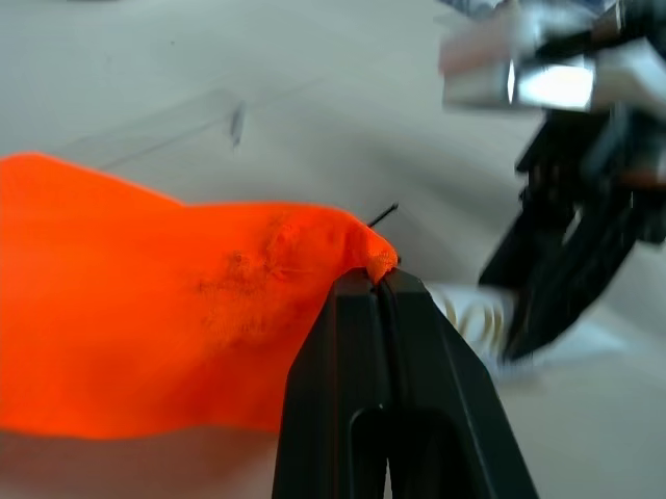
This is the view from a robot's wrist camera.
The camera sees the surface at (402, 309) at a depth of 7.2 centimetres.
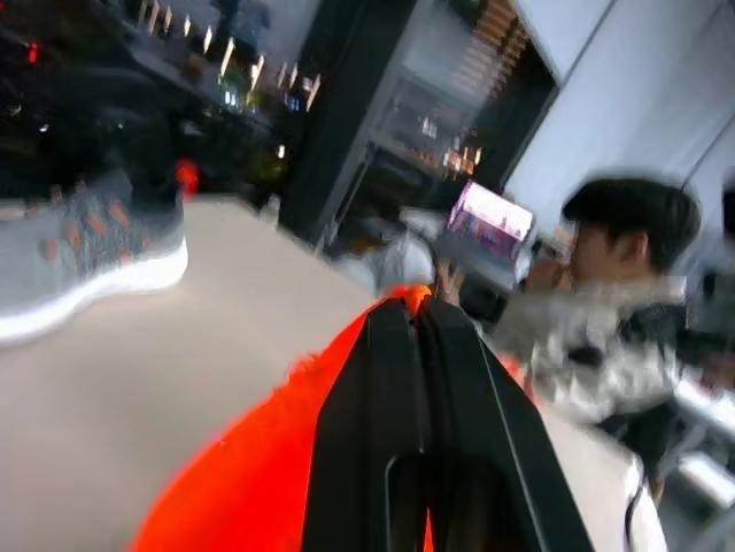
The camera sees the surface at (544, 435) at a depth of 6.4 centimetres.
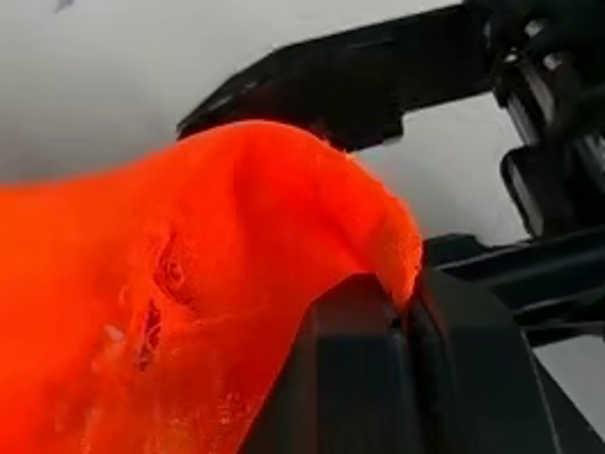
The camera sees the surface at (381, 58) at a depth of 18.7 centimetres.
